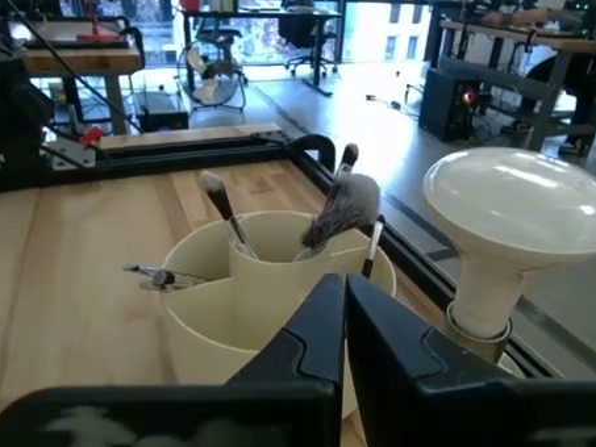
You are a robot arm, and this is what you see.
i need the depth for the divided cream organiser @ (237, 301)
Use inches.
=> The camera sees the divided cream organiser @ (237, 301) at a depth of 10.1 inches.
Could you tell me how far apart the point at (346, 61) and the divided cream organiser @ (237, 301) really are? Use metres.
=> Measured point to point, the point at (346, 61) and the divided cream organiser @ (237, 301) are 4.980 metres apart.
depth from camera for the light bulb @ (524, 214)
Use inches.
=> The range from the camera to the light bulb @ (524, 214) is 7.4 inches.
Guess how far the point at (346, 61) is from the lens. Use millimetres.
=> Measured from the camera, the point at (346, 61) is 4825 millimetres away.
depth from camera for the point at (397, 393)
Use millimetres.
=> The range from the camera to the point at (397, 393) is 66 millimetres.
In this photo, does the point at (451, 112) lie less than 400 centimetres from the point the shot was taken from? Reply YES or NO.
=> YES
